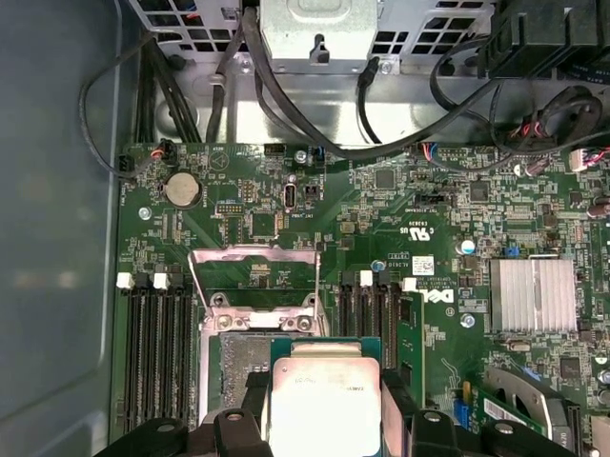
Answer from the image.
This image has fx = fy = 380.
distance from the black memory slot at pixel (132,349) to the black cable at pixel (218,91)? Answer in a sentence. The black memory slot at pixel (132,349) and the black cable at pixel (218,91) sit about 6.7 inches from each other.
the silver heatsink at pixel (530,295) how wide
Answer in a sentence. The estimated width of the silver heatsink at pixel (530,295) is 1.8 inches.
